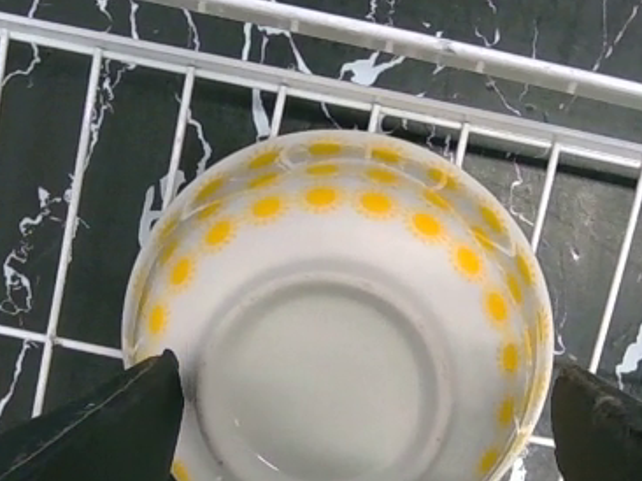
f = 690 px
From the fingertips, how far forward (along the gripper axis) is the rack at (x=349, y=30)?
3.8cm
What is the fingertip distance to the yellow-dotted bowl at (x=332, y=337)?
1.3cm
Are the gripper and the rack aligned to within 3cm?
no
